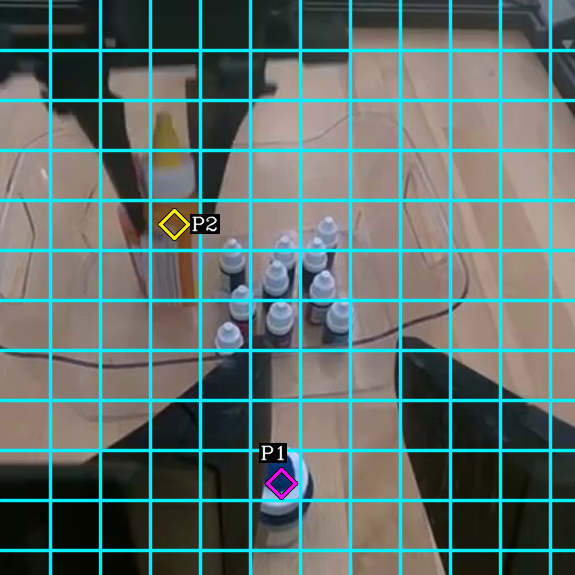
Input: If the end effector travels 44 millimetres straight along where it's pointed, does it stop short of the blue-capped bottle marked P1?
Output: Yep.
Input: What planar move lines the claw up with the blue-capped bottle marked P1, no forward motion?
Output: 11 millimetres left / 106 millimetres down.
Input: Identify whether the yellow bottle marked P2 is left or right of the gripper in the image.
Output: Left.
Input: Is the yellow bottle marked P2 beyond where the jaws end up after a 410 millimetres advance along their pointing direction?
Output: Nope.
